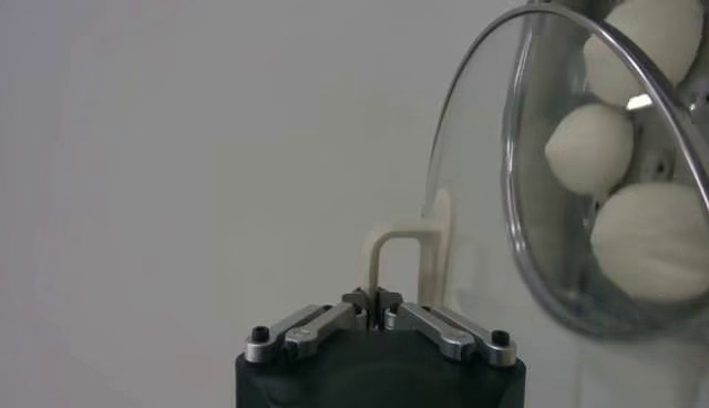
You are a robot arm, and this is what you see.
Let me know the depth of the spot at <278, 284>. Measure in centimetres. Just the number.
60.0

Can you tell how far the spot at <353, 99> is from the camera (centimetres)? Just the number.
57.1

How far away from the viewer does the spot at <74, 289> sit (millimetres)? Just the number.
599

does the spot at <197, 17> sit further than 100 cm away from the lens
no

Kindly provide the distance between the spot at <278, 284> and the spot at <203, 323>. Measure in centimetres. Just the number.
14.0

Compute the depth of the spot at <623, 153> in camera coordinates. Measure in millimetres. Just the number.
258

